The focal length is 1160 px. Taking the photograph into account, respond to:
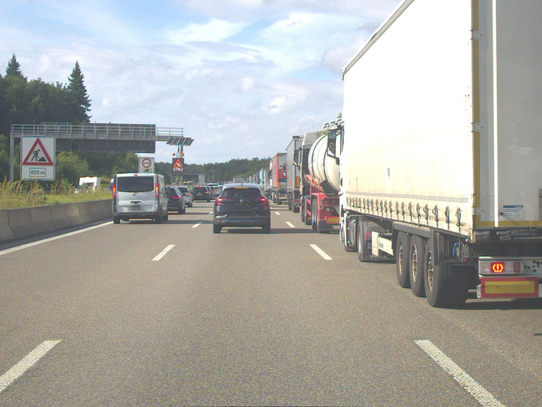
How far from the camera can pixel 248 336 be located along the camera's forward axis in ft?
38.0

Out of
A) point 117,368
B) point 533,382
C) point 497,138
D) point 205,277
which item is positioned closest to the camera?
point 533,382

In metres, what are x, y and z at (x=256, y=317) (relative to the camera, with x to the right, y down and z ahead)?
(-0.17, 1.29, 13.31)

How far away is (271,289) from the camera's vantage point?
55.2ft

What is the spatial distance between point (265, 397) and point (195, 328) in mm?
4077

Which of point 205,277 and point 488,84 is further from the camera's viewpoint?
point 205,277

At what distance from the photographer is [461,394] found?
8506 mm

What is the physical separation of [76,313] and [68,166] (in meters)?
29.4

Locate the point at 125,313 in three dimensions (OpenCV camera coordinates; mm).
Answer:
(-1725, 1289, 13749)

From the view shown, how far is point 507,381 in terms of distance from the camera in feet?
29.7

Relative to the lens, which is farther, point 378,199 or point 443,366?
point 378,199

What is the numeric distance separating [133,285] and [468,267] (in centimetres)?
577

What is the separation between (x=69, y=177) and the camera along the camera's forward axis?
42.6 m

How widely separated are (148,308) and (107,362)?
440 centimetres

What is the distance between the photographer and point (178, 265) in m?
21.7

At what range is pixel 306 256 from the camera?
79.8 ft

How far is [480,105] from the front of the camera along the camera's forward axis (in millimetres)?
11027

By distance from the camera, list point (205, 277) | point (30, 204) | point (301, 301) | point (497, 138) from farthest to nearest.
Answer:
point (30, 204) → point (205, 277) → point (301, 301) → point (497, 138)

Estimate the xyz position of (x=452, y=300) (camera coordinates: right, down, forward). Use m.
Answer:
(2.16, 1.15, 13.83)

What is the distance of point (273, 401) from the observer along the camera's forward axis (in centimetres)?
809

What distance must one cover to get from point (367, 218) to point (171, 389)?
1571cm

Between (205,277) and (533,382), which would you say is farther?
(205,277)

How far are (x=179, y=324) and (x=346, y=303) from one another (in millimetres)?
3079
